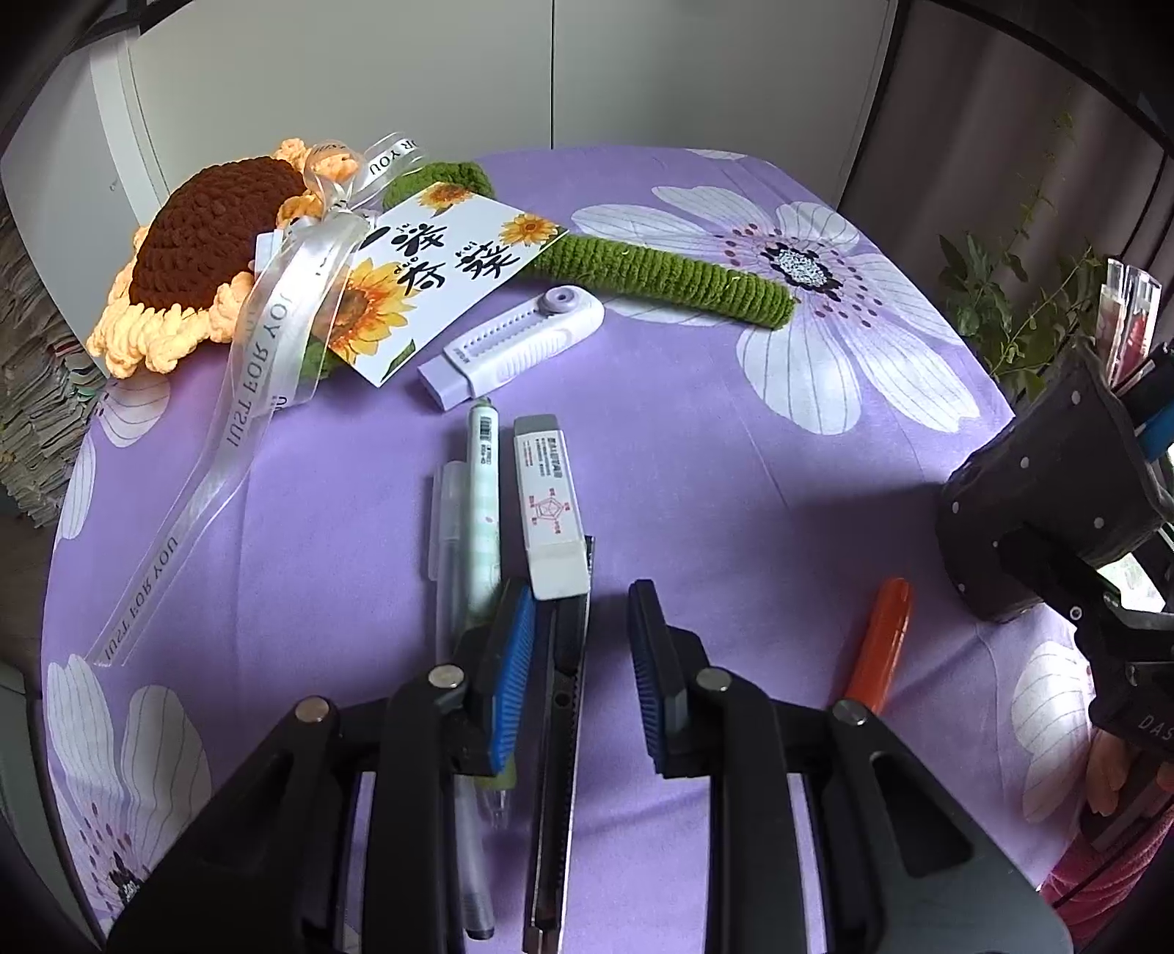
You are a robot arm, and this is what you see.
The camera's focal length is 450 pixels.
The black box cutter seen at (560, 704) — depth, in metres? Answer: 0.107 metres.
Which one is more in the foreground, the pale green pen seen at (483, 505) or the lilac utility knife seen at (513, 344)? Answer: The pale green pen.
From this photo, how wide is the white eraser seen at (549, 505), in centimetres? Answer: 1.6 centimetres.
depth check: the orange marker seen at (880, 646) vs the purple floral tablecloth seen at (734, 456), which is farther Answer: The purple floral tablecloth.
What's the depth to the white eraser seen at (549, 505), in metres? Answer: 0.127 metres.
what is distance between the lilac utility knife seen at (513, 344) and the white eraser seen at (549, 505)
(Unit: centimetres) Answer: 6.8 centimetres.
